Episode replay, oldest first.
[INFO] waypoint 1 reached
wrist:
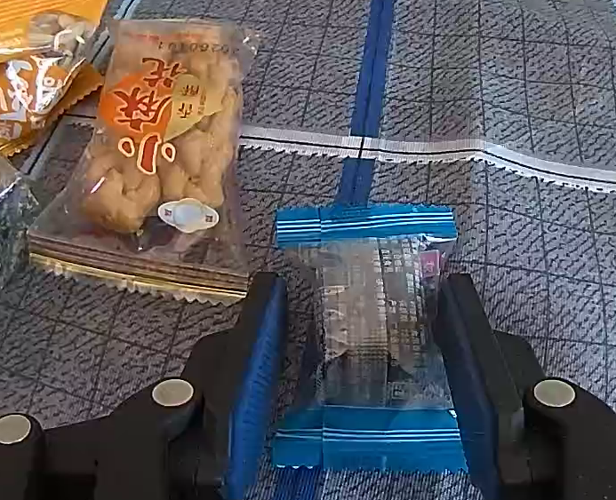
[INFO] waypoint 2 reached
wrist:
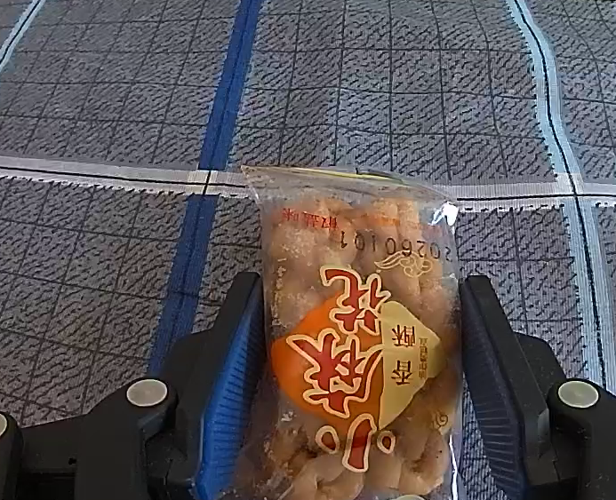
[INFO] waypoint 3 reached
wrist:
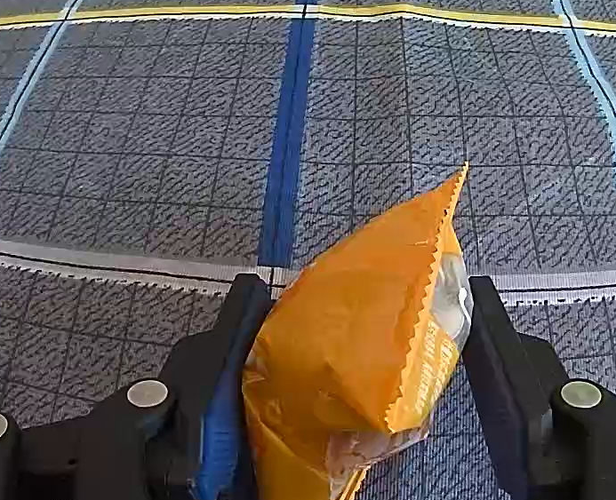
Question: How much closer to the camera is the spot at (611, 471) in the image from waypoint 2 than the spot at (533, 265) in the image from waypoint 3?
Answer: 2.8 inches

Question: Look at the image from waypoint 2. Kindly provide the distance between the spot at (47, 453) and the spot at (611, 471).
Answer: About 3.2 inches

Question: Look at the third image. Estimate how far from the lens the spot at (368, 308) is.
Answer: About 3.4 inches

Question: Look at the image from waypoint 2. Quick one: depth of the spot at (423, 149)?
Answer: About 6.0 inches

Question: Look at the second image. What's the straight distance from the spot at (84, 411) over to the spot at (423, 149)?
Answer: About 4.6 inches

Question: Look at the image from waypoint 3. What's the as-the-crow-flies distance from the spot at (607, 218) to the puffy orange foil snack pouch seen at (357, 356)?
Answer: About 3.9 inches

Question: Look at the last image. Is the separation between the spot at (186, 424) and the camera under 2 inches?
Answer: No

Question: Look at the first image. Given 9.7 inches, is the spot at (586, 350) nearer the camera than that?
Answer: Yes

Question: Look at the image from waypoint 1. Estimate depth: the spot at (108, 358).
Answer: About 5.1 inches

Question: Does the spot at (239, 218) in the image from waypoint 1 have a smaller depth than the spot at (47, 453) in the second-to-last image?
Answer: No

